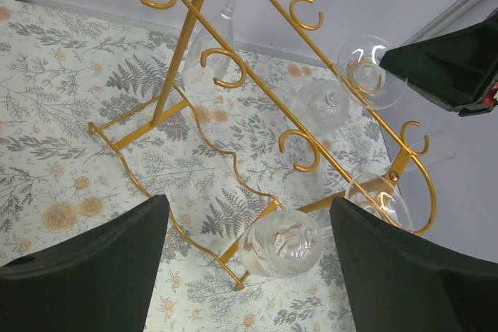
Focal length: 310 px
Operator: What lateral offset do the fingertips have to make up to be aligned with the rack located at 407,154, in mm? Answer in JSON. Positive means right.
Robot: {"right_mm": 141}
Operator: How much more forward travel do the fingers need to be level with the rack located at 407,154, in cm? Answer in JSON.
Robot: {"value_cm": 10}
